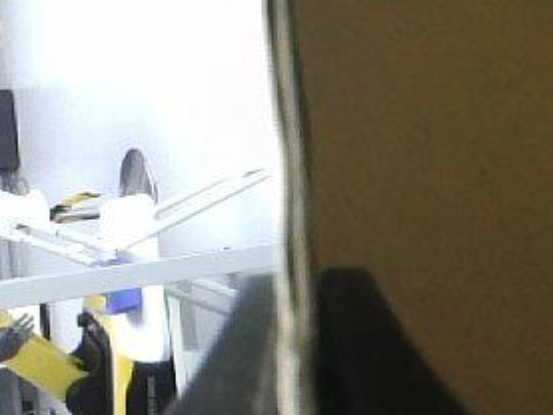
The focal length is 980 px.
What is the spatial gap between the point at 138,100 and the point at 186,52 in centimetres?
48.0

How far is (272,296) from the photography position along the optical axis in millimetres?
111

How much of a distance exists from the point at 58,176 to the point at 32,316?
0.992 m

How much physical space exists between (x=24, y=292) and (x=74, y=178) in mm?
2525

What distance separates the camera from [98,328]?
11.294ft

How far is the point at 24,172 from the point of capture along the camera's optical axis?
4.997 metres

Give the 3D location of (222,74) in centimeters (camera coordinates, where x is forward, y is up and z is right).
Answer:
(277.9, 37.6, -15.4)

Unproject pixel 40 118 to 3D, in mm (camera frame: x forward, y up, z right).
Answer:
(4645, 419, -1105)

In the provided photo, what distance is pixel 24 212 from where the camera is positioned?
86.50 inches

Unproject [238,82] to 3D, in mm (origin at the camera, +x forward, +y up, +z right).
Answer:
(2685, 342, -104)

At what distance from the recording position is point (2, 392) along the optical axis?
197.55 inches

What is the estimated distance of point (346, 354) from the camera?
0.319 ft

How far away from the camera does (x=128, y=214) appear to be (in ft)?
7.527

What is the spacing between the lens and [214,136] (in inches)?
113.12

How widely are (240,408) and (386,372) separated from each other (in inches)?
0.56

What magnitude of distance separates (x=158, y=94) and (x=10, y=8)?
207.6 centimetres

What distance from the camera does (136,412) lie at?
320.6 centimetres
